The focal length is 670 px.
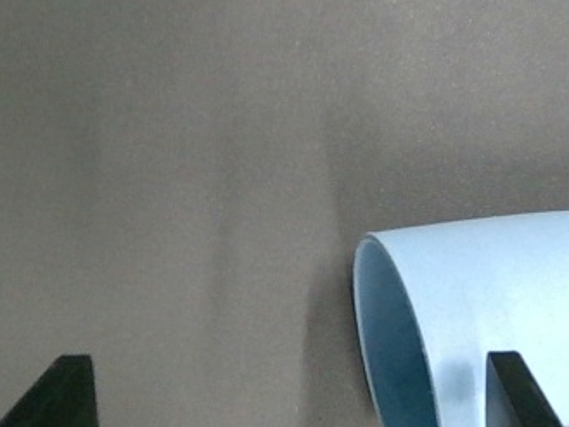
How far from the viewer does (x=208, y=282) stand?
23.8 centimetres

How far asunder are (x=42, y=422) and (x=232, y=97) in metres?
0.136

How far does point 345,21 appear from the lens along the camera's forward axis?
0.790 feet

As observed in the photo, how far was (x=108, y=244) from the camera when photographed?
237 mm

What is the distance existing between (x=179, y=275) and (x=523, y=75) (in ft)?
0.477

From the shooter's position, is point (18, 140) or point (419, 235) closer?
point (419, 235)

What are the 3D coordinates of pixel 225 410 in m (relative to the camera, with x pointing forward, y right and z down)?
(0.238, -0.019, 0.066)

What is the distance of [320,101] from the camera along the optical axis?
9.45 inches

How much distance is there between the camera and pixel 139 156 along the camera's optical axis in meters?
0.238

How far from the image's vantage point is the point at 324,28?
0.789 feet

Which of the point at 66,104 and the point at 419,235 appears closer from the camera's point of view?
the point at 419,235

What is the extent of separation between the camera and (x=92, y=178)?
237mm

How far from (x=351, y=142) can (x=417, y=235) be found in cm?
6.4

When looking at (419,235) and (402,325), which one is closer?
(419,235)

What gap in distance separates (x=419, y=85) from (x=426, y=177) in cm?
3.4

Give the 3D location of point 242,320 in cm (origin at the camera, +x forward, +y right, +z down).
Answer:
(23.8, -1.4, 3.6)

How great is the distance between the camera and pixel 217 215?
0.238 meters

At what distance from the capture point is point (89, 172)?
0.237 meters

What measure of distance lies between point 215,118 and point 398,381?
0.109 metres

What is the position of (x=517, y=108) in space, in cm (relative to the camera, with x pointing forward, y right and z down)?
(24.2, 8.7, -3.9)

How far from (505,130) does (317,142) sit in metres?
0.071
